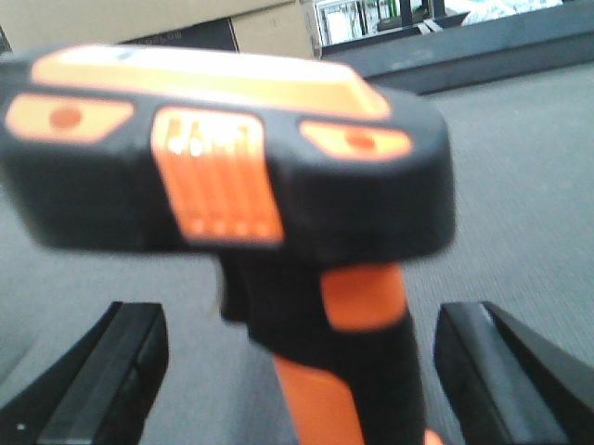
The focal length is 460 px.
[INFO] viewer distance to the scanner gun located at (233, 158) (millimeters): 90
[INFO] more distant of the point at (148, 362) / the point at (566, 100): point at (566, 100)
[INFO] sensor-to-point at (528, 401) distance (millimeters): 81
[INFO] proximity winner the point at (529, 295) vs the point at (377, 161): point at (377, 161)
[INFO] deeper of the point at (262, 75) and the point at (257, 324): point at (257, 324)
